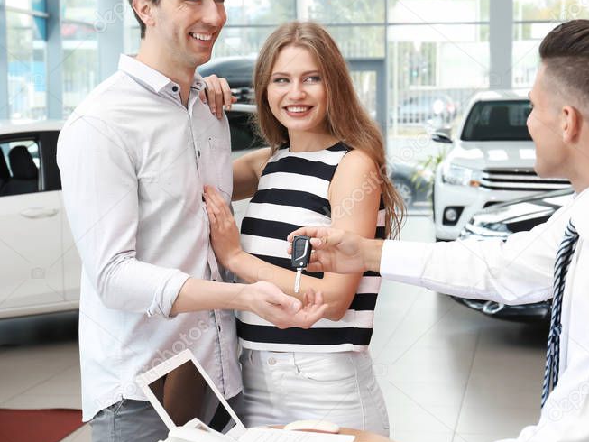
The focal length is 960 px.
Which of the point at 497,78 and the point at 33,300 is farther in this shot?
the point at 497,78

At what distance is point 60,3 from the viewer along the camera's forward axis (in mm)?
15907

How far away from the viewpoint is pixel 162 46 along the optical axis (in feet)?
7.37

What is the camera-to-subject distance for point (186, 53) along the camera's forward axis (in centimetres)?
225

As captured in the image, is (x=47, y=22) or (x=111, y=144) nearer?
(x=111, y=144)

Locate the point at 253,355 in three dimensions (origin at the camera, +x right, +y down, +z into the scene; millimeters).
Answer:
(-100, 332, 2371)

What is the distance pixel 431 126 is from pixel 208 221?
13.8 metres

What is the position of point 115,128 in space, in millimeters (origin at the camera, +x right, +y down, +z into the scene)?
(-393, -202, 2121)

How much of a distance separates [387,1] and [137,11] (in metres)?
13.8

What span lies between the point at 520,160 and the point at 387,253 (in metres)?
6.32

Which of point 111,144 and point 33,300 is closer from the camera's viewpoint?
point 111,144

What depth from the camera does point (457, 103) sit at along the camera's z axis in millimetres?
15662

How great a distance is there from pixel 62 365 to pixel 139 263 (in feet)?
14.3

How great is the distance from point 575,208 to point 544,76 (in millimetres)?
259

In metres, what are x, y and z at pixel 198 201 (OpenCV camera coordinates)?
(-0.22, -0.05, 2.25)

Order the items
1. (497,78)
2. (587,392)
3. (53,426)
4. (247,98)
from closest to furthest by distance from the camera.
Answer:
(587,392)
(53,426)
(247,98)
(497,78)

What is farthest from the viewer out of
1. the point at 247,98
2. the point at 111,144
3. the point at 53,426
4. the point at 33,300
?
the point at 247,98

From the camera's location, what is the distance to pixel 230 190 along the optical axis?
241cm

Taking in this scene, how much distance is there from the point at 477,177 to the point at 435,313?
131 cm

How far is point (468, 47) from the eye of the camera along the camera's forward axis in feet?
50.4

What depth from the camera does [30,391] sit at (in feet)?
18.4

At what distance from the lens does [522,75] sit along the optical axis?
1524 cm

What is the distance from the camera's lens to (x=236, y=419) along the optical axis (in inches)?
82.2
